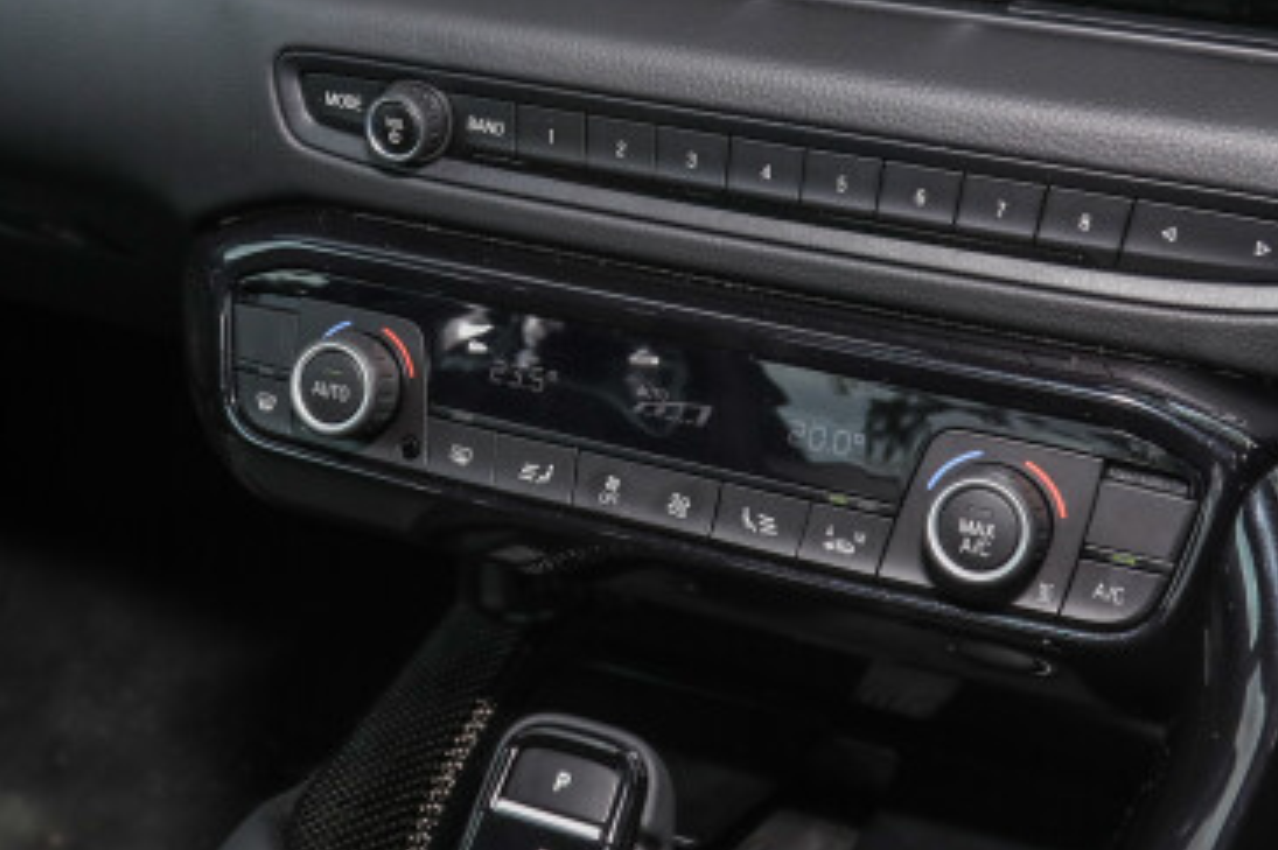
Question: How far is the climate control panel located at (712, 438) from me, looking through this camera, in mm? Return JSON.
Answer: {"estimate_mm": 689}

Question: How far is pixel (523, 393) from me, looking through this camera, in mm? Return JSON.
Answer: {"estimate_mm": 712}

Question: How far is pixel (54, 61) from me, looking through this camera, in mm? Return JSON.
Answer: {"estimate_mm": 787}

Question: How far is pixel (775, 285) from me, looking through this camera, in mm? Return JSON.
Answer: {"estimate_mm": 687}

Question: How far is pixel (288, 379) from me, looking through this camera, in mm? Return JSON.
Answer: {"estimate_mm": 747}

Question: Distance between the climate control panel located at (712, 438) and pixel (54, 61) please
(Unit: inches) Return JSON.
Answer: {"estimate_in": 8.4}

